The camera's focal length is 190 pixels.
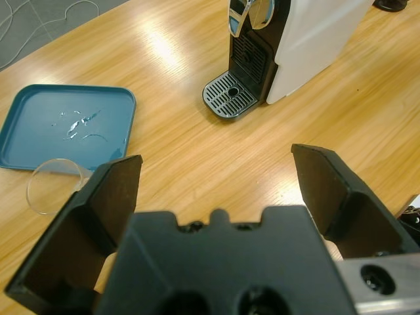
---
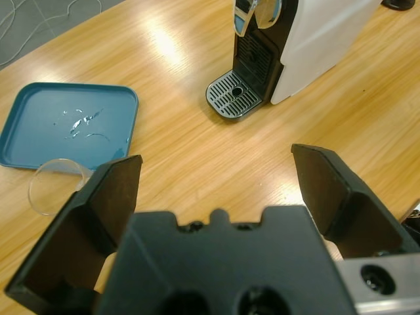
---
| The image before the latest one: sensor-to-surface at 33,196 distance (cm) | 24 |
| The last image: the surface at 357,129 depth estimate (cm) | 34 |
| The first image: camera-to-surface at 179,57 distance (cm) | 40 |
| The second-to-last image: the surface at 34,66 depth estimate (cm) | 40 |
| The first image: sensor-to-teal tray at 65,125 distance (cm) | 35 |
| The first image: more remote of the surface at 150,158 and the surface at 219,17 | surface at 219,17 |
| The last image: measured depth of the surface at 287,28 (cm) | 21 |
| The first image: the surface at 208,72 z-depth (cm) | 39 |
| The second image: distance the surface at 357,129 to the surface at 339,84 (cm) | 10 |
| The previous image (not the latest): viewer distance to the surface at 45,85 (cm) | 37 |
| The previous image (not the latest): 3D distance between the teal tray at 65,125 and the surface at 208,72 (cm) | 29 |
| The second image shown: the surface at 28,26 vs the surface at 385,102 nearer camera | surface at 385,102 |
